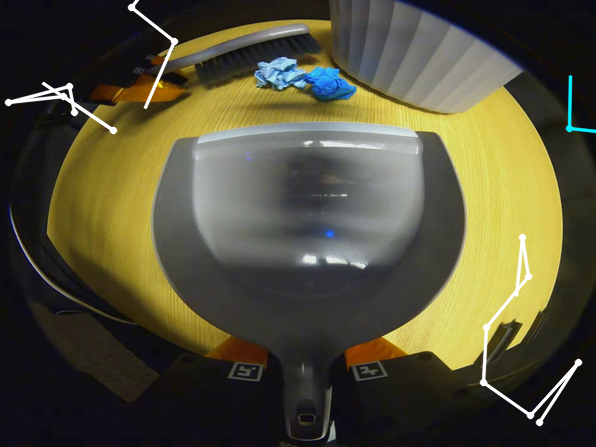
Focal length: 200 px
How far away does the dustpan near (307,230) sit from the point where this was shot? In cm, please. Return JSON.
{"value_cm": 16.0}
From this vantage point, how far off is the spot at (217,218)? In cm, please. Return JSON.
{"value_cm": 16.4}
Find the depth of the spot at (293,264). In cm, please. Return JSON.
{"value_cm": 15.6}
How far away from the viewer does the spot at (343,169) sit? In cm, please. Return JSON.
{"value_cm": 15.7}
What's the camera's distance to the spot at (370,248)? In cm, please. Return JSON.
{"value_cm": 15.3}
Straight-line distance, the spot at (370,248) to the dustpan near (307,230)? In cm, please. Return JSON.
{"value_cm": 5.5}
